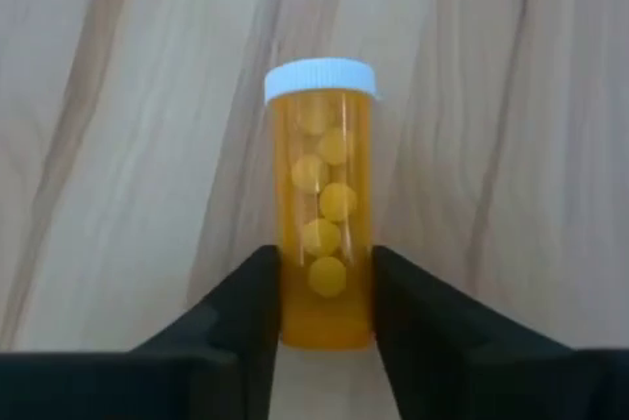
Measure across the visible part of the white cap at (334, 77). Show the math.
Actual size ≈ 2.5 cm
Endpoints: (265, 82), (374, 75)
Size in the image = √((374 - 265)² + (82 - 75)²) = 109 px
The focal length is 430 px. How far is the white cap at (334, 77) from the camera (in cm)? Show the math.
Distance from the camera = focal length × actual size / size in the image = 430 × 2.5 / 109 = 9.9 cm
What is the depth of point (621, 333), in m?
0.10
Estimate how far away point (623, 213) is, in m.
0.11
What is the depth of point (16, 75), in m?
0.12
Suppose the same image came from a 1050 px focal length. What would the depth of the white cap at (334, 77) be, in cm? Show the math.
Distance from the camera = focal length × actual size / size in the image = 1050 × 2.5 / 109 = 24.1 cm
